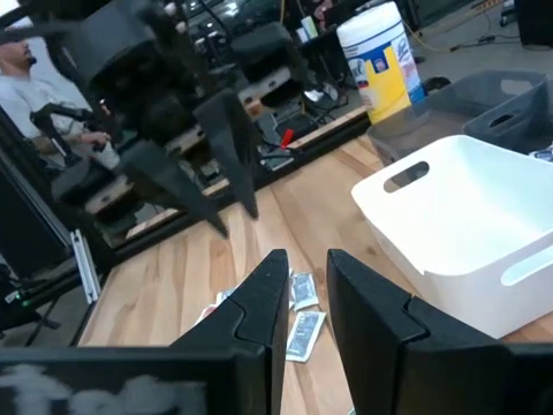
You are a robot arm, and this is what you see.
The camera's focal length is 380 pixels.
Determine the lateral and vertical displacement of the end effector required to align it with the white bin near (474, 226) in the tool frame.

19.2 cm to the right and 10.1 cm down

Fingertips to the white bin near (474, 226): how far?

Roughly 34.2 cm

